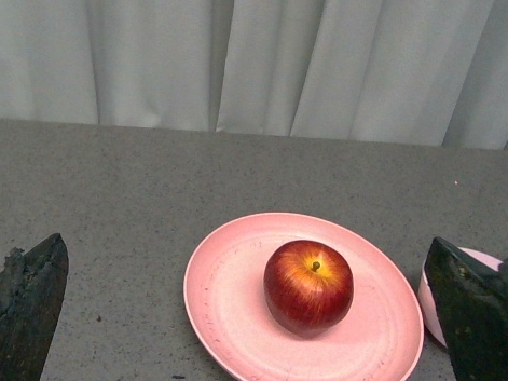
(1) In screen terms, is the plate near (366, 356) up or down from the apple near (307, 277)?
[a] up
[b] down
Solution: b
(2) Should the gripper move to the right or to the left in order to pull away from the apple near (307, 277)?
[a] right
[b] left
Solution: b
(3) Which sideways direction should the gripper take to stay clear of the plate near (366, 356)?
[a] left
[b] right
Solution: a
